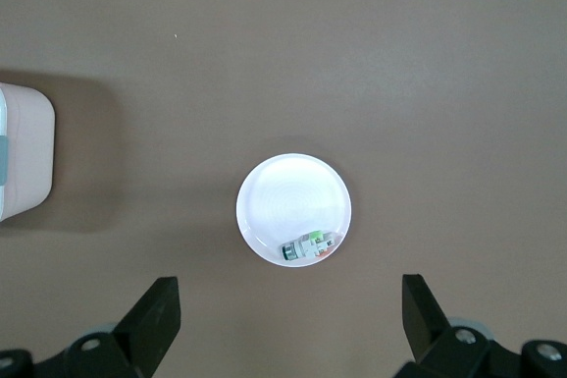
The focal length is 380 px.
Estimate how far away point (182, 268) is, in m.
0.63
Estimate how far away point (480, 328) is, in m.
0.63
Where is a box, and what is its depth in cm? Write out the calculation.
Pixel: (20, 154)
Edges: (27, 87), (27, 209)
Size in the image = 209 - 87 = 122 px
Physical size: about 18.7 cm
Depth = focal length * physical size / size in the image = 380 * 18.7 / 122 = 58.2 cm
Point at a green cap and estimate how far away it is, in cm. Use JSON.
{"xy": [288, 252], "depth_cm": 60.2}
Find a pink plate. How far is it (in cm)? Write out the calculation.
Pixel: (270, 203)
Edges: (237, 216), (350, 204)
Size in the image = sqrt((350 - 237)^2 + (216 - 204)^2) = 114 px
Physical size: about 18.4 cm
Depth = focal length * physical size / size in the image = 380 * 18.4 / 114 = 61.3 cm
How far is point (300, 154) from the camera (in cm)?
61.1
